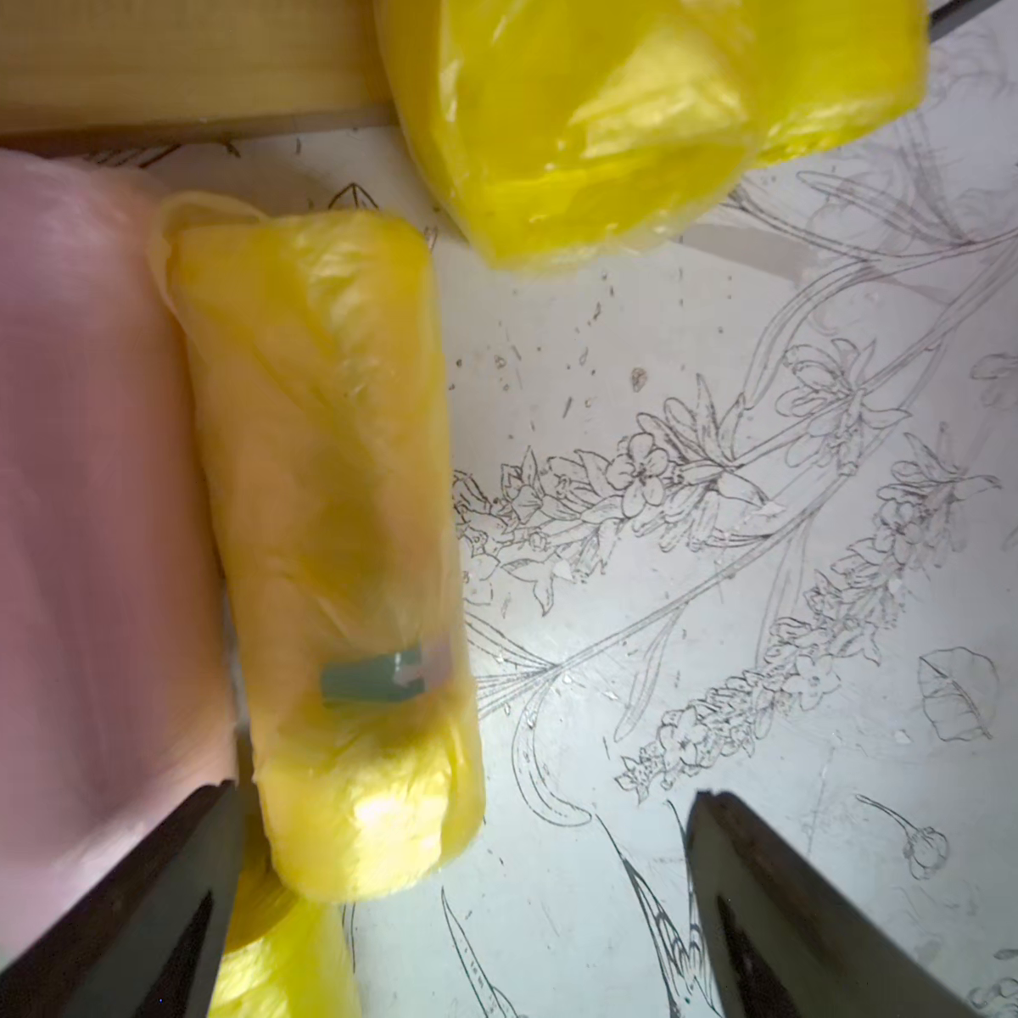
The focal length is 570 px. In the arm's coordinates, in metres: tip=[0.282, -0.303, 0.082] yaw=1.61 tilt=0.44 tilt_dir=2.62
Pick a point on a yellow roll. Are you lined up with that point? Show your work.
Yellow roll: pixel (301, 299)
Going straight down, the gripper lands at: (438, 737)
Offset right in the image ≈ -0.025 m
Offset up in the image ≈ 0.082 m
Image right, in the arm's axes = (cos(yaw), sin(yaw)) = (cos(1.61), sin(1.61)) = (-0.039, 0.999)
Image up, in the arm's axes = (-sin(yaw), cos(yaw)) = (-0.999, -0.039)
Move = offset right × image right + offset up × image up = -0.025 × (-0.039, 0.999) + 0.082 × (-0.999, -0.039) = (-0.081, -0.028) m
Target = tip + move = (0.282, -0.303) + (-0.081, -0.028) = (0.201, -0.331) m
Distance to move = √((-0.081)² + (-0.028)²) = 0.086 m
Lined up (within 0.02 m)? 0.086 ≥ 0.02, so no
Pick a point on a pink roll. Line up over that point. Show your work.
Pink roll: pixel (18, 348)
Going straight down, the gripper lands at: (438, 737)
Offset right in the image ≈ -0.071 m
Offset up in the image ≈ 0.074 m
Image right, in the arm's axes = (cos(yaw), sin(yaw)) = (cos(1.61), sin(1.61)) = (-0.039, 0.999)
Image up, in the arm's axes = (-sin(yaw), cos(yaw)) = (-0.999, -0.039)
Move = offset right × image right + offset up × image up = -0.071 × (-0.039, 0.999) + 0.074 × (-0.999, -0.039) = (-0.071, -0.074) m
Target = tip + move = (0.282, -0.303) + (-0.071, -0.074) = (0.211, -0.377) m
Distance to move = √((-0.071)² + (-0.074)²) = 0.103 m
Lined up to begin with (within 0.02 m)? 0.103 ≥ 0.02, so no
